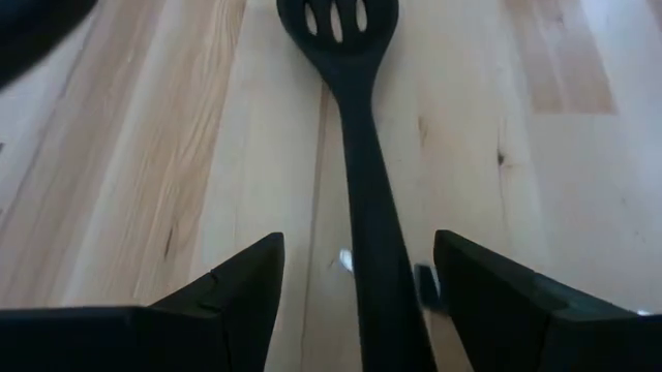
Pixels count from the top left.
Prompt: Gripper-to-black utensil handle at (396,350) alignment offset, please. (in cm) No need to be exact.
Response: Right: 1 cm / down: 3 cm.

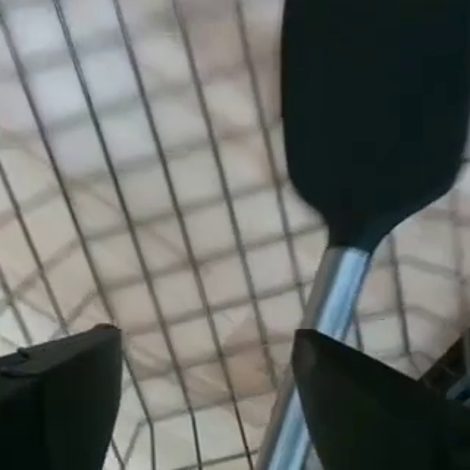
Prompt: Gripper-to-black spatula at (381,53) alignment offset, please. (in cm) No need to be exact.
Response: Right: 6 cm / up: 7 cm.

